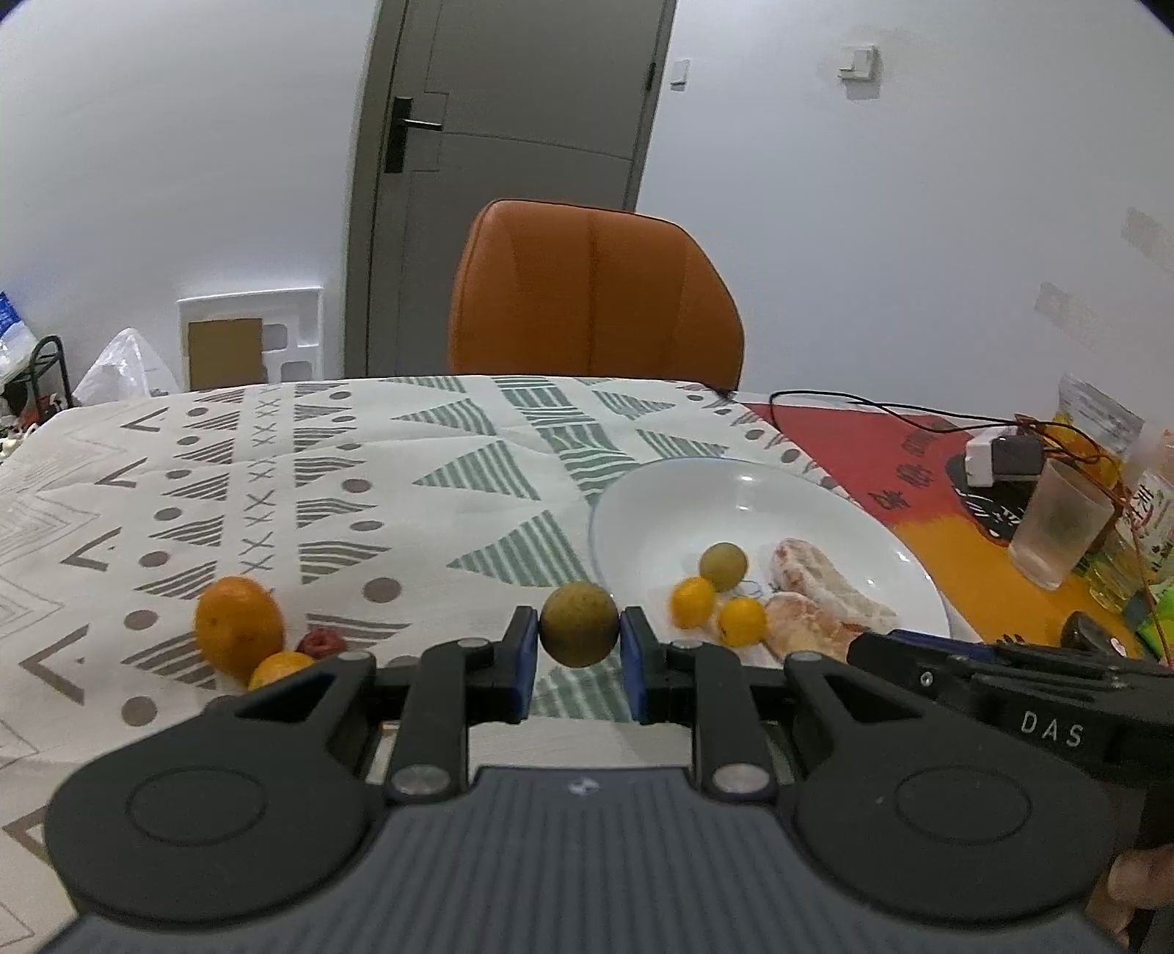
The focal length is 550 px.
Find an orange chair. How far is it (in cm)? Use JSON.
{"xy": [595, 294], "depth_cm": 78.6}
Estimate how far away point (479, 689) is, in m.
0.10
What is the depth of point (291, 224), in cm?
127.9
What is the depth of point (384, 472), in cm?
33.6
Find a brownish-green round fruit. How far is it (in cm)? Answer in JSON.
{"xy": [578, 624], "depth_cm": 14.1}
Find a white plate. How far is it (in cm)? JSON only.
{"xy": [646, 507], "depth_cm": 31.2}
